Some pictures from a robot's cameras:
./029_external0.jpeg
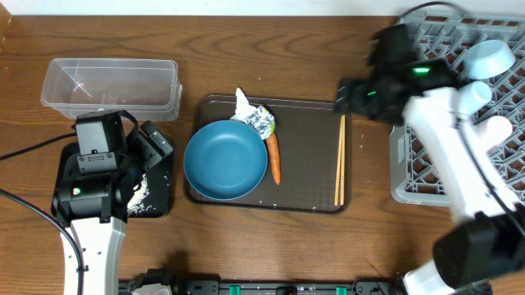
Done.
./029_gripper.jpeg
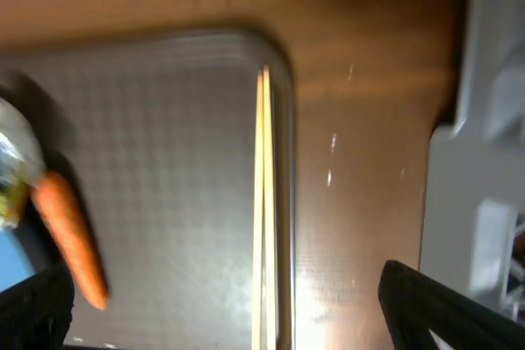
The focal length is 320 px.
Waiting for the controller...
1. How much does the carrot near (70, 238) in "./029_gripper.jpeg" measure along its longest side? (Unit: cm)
12.3 cm.
